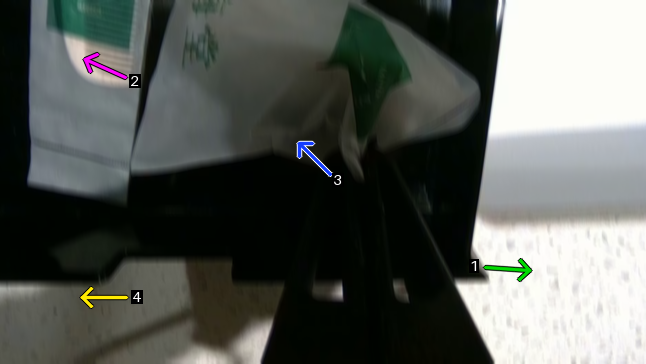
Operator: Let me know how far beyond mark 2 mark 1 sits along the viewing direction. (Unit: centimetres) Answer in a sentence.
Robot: Taking mark 2 as the reference, mark 1 is farther away by 5 centimetres.
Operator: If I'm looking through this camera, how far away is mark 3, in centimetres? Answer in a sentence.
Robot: Relative to the camera, mark 3 sits at a depth of 15 centimetres.
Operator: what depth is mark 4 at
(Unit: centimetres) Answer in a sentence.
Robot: The picture puts mark 4 at a depth of 21 centimetres.
